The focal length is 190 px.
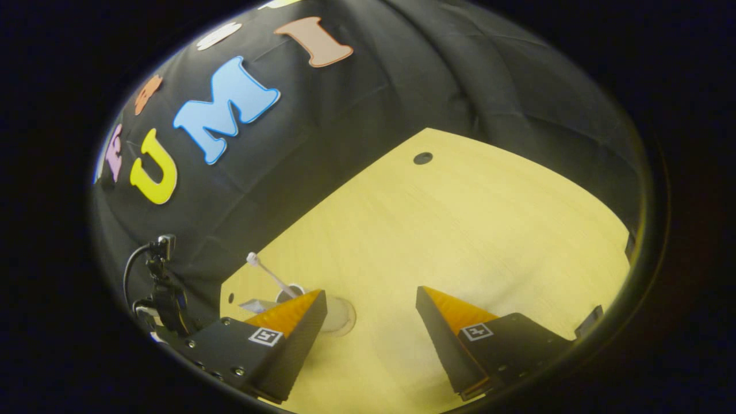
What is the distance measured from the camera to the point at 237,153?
1.407 feet

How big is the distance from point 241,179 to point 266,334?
22.71 inches

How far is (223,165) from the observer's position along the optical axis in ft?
1.40

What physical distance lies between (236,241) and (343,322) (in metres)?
0.58

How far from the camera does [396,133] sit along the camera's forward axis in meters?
0.58

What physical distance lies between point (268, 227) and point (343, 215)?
0.34 meters

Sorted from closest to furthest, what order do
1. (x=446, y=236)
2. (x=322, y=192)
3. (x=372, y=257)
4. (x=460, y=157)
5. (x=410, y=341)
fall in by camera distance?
(x=410, y=341) < (x=446, y=236) < (x=372, y=257) < (x=460, y=157) < (x=322, y=192)

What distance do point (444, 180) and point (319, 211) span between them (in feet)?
1.21

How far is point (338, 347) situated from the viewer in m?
0.23

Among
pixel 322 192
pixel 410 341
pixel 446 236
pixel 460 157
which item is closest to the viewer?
pixel 410 341

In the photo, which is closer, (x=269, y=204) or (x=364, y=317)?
(x=364, y=317)

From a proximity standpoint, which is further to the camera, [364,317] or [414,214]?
[414,214]

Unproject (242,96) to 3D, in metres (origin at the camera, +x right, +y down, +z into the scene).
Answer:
(-0.360, -0.371, 0.330)

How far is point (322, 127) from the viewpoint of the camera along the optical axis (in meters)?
0.49

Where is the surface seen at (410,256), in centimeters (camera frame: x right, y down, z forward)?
(7.0, 8.5, 29.4)

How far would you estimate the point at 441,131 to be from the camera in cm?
50.5

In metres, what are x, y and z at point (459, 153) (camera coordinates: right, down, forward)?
(0.222, -0.161, 0.395)

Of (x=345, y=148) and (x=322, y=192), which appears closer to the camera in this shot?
(x=345, y=148)

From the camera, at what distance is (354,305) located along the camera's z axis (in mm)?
278

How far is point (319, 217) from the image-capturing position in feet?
1.70

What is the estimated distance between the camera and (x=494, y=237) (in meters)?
0.23

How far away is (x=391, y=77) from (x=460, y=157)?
388mm

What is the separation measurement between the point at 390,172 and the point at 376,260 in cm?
28.4
